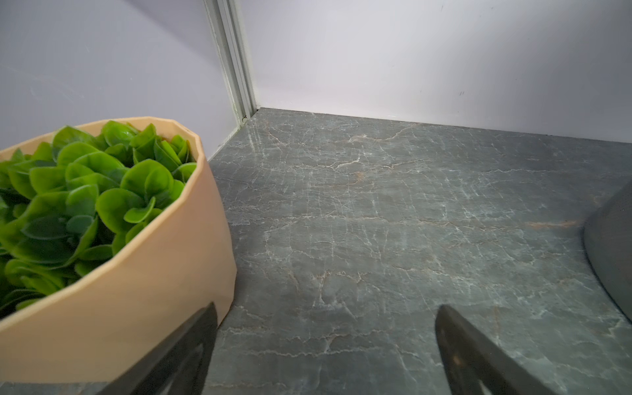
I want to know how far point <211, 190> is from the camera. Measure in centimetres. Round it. ~13 centimetres
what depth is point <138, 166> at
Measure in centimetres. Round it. ~12 centimetres
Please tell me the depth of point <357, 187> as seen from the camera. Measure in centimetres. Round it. ~28 centimetres
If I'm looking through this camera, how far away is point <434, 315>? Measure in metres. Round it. ~0.18 metres
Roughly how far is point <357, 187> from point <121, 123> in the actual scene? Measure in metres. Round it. ~0.23 metres
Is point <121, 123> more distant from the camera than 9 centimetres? Yes
